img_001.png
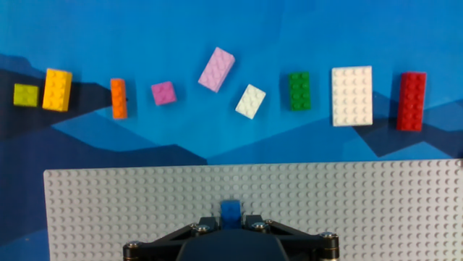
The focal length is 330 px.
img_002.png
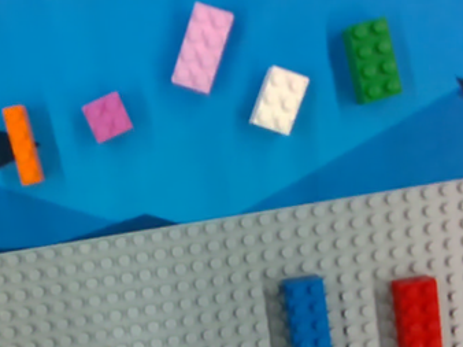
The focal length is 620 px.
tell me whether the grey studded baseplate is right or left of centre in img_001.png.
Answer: right
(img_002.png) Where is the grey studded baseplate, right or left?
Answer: left
